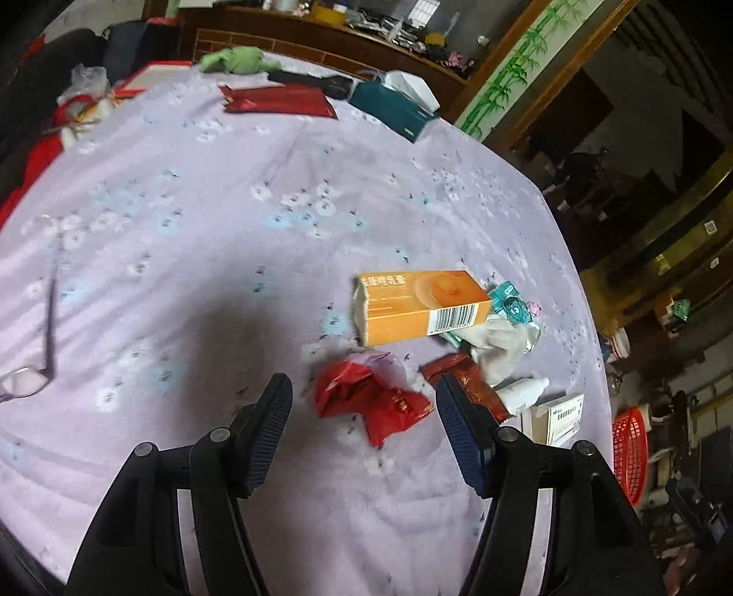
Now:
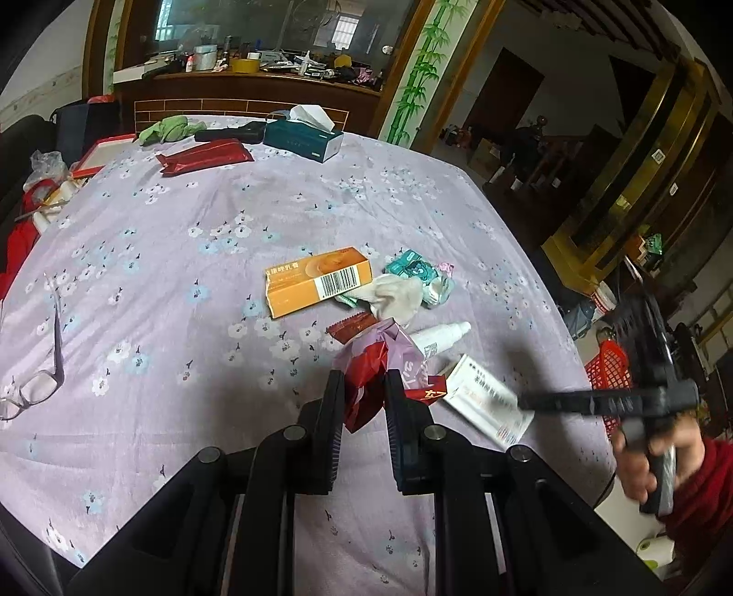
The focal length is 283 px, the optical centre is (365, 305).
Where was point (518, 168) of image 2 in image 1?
[568, 190]
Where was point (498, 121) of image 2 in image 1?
[558, 138]
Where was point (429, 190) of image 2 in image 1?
[513, 205]
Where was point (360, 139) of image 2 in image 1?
[448, 127]
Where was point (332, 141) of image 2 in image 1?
[430, 123]
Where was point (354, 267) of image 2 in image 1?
[476, 305]
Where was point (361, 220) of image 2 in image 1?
[456, 228]
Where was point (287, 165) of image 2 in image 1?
[376, 136]
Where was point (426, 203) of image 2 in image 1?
[511, 221]
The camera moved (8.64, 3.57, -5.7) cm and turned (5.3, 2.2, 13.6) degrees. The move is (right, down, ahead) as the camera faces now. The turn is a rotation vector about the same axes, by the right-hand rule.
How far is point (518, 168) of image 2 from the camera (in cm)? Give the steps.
Same point in image 1: (568, 190)
Lens distortion: too large to triangulate
Estimated depth ≈ 269.5 cm
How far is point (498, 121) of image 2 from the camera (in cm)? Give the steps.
Same point in image 1: (558, 138)
Lens distortion: too large to triangulate
Estimated depth ≈ 366.3 cm
